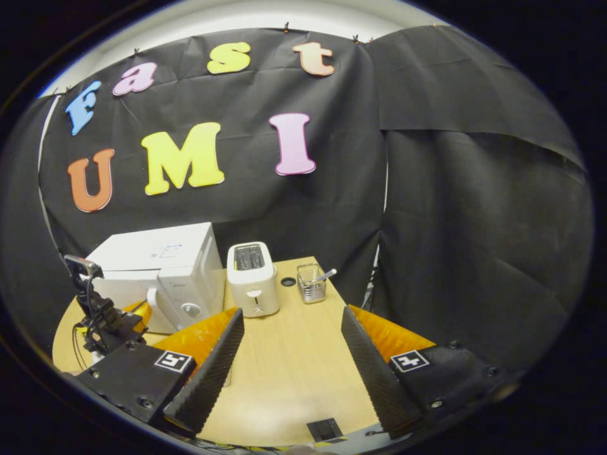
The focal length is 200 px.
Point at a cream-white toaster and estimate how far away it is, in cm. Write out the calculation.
Pixel: (253, 279)
Opposite edges: (227, 280), (275, 278)
Span in pixels = sqrt((275 - 227)^2 + (280 - 278)^2) = 48 px
Physical span ≈ 12.3 cm
Distance = focal length * physical span / span in pixels = 200 * 12.3 / 48 = 51.2 cm
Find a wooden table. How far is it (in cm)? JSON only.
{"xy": [290, 367], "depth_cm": 36.7}
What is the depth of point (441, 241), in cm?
59.0
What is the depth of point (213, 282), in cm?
52.7
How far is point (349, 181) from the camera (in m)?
0.856
